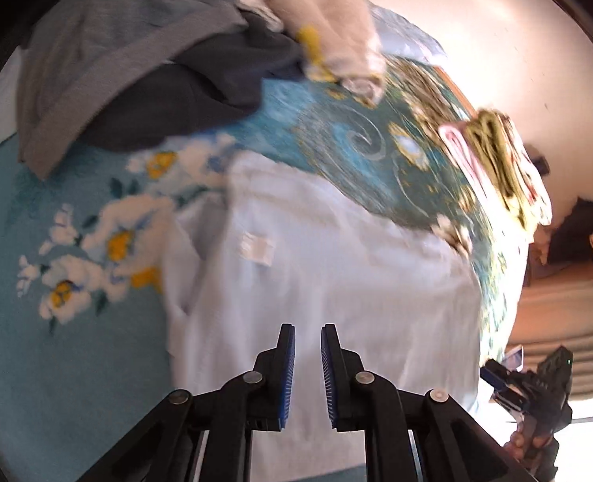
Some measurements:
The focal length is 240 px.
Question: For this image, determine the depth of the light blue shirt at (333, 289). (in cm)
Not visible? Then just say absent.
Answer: 19.3 cm

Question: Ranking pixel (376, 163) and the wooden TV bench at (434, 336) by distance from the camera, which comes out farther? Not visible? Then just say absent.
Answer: absent

